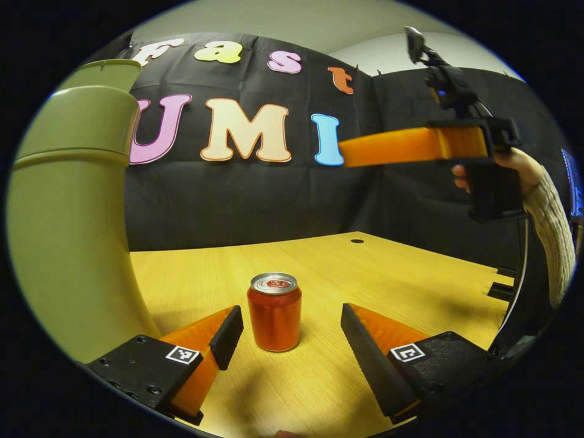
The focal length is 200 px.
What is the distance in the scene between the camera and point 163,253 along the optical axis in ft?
1.73

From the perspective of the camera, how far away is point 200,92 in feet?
1.70

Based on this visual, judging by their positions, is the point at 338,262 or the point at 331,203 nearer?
the point at 338,262

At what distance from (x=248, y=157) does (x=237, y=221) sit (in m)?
0.26

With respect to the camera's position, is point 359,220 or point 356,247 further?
point 359,220

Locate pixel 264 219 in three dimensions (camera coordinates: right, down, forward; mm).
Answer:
(-101, 1, 709)

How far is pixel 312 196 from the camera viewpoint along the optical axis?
31.15 inches

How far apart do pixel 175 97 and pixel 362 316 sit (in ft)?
2.70

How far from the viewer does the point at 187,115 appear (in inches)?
20.29

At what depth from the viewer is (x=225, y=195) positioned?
63.0cm

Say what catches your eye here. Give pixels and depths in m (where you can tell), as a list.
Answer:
- red can [274, 311]: 0.153 m
- pale wall [269, 18]
- light wooden bench [403, 286]: 0.351 m

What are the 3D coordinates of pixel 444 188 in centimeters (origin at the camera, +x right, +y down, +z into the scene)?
(70.9, -16.8, 69.3)

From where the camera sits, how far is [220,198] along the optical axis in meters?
0.62

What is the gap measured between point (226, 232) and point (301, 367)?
566 millimetres

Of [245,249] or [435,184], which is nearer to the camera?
[245,249]

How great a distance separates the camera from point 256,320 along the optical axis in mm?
162

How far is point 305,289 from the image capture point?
366 millimetres

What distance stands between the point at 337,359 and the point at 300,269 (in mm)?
307
